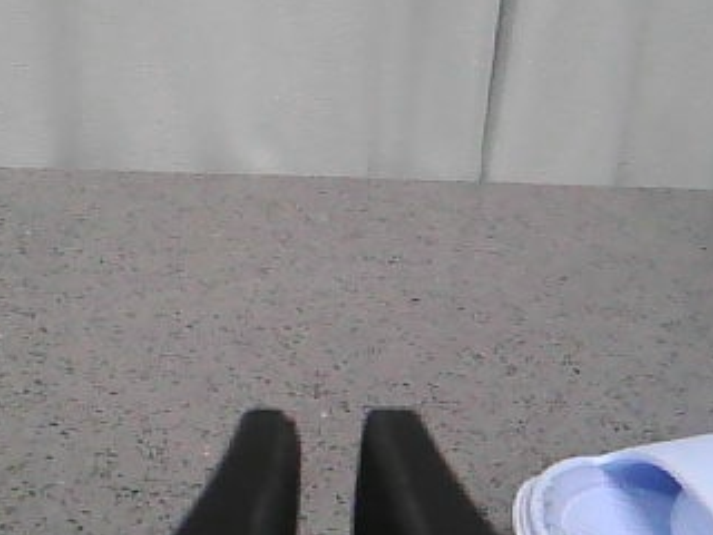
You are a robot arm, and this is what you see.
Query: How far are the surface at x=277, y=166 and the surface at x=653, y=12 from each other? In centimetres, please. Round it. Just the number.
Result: 26
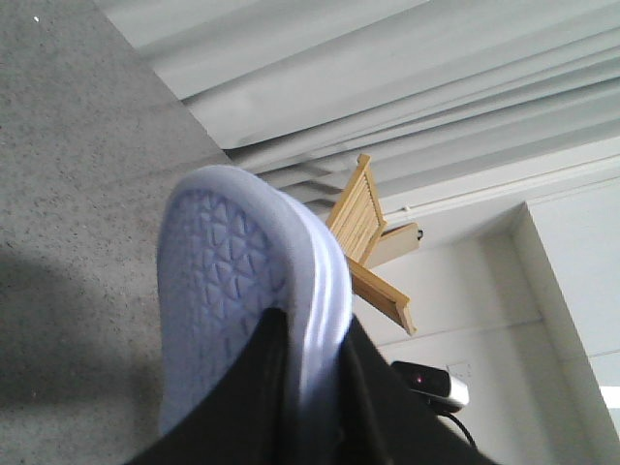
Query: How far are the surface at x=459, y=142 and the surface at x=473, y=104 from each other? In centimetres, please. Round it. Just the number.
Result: 15
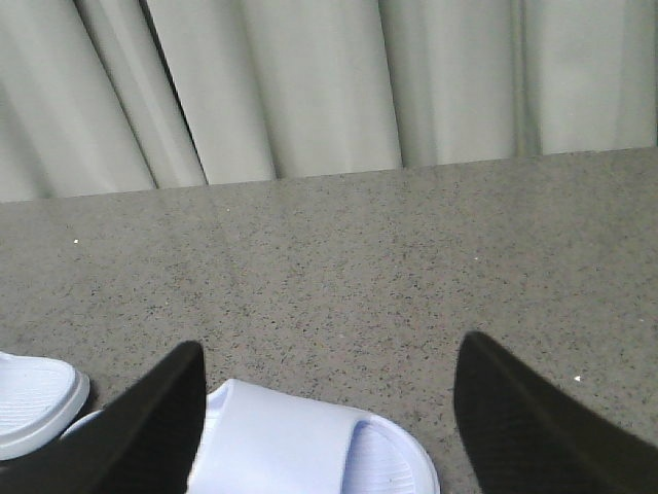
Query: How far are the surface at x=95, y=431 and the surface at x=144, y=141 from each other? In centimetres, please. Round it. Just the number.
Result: 65
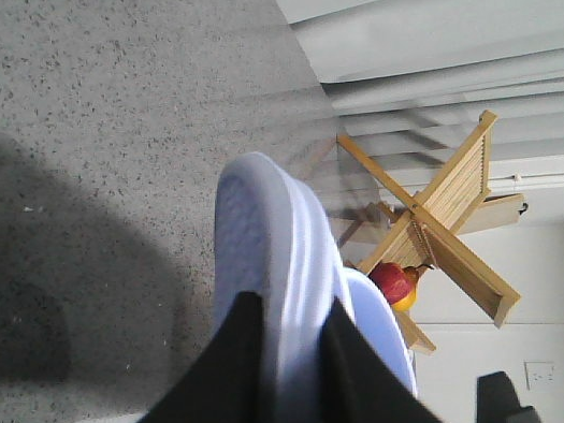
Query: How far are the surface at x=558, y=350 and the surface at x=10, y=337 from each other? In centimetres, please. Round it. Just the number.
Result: 180
